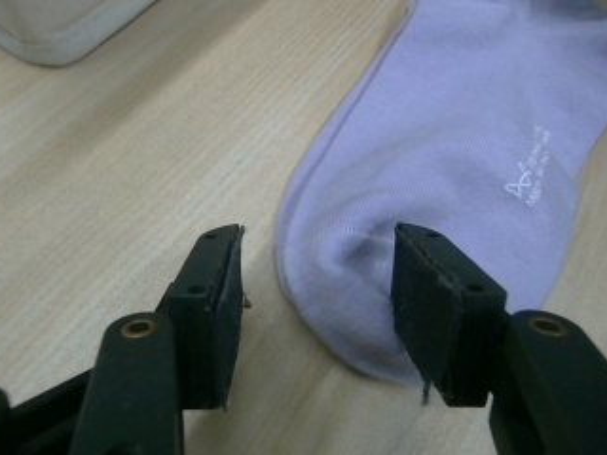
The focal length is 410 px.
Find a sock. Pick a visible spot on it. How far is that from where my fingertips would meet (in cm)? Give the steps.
Where the fingertips would meet: at (321, 254), depth ≈ 11.4 cm
Sock: at (456, 141), depth ≈ 11.7 cm
Forward = object depth - fingertip depth = 11.7 - 11.4 = 0.3 cm
Right of the fingertips ≈ 3.9 cm
Down from the fingertips ≈ -3.2 cm
Distance = sqrt(forward^2 + right^2 + down^2) = sqrt(0.3^2 + 3.9^2 + (-3.2)^2) = 5.1 cm
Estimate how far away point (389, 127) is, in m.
0.127
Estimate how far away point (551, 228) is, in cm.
12.8
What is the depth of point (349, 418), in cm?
10.7
